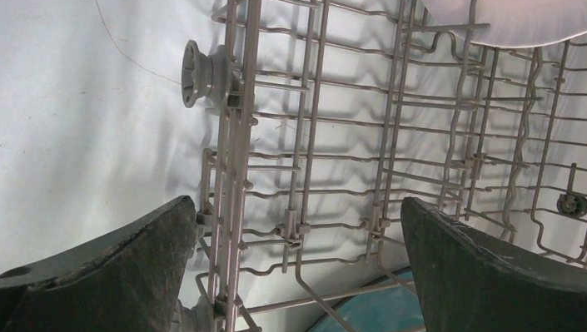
Q1. What's the as-the-crow-flies distance from point (101, 110) to point (469, 193) in cm? A rough figure will do.
A1. About 36 centimeters

Q2. Where along the depth axis is point (101, 110), counting from the camera in cm? A rough figure will do.
A2. About 21 centimeters

Q3. distance point (480, 120) and point (175, 263)
In cm, please. A rough figure will do.
A3. About 35 centimeters

Q4. Find the depth of point (192, 95). In cm, please. A rough figure will do.
A4. About 16 centimeters

